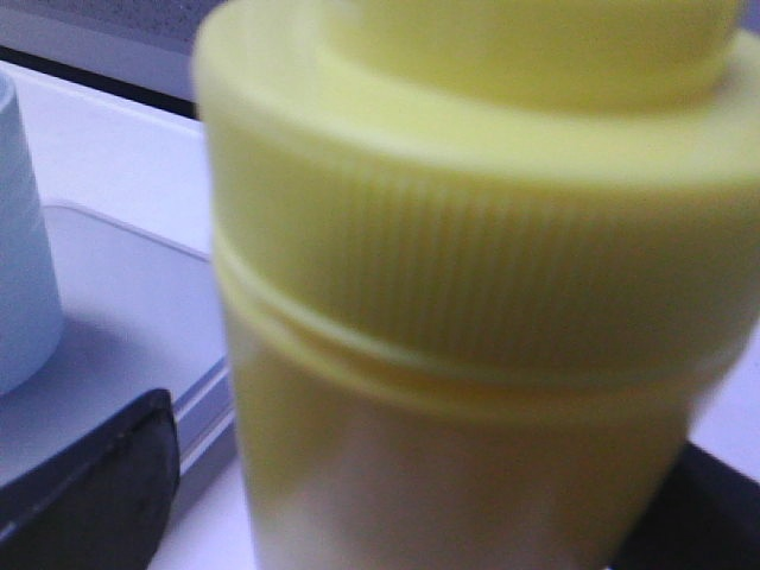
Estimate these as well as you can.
**If the arm picks up objects in order from the right of the image to the left, which does it grab first, the bottle at x=487, y=204 or the cup at x=30, y=303?**
the bottle

**If a gripper meant to grasp the rightmost of the cup at x=30, y=303 or the bottle at x=487, y=204 in the image slipped onto the other one, which did it end up grasping?**
the cup

